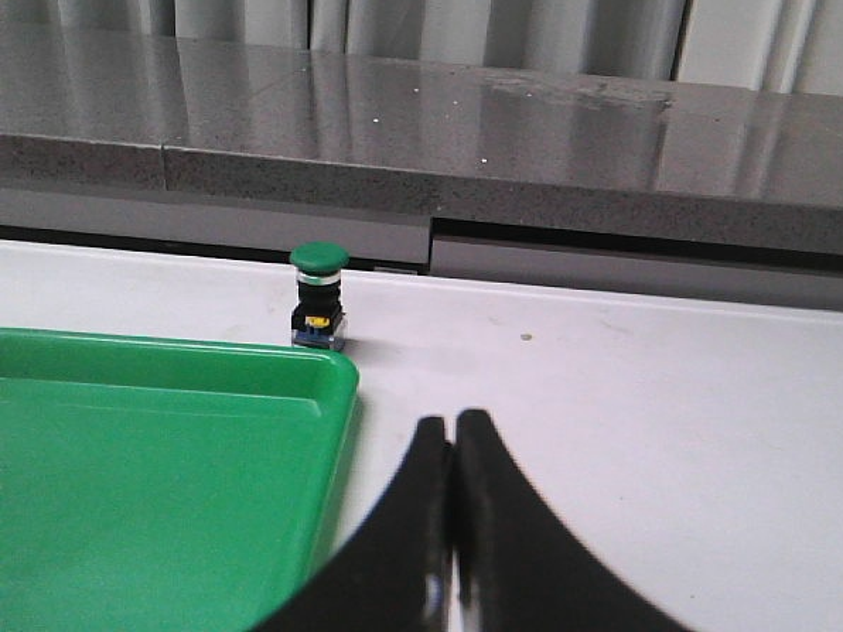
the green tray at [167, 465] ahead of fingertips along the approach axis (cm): 22.8
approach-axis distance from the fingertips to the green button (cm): 34.5
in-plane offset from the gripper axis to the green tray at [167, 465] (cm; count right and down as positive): -15.8, 16.2
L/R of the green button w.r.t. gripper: left
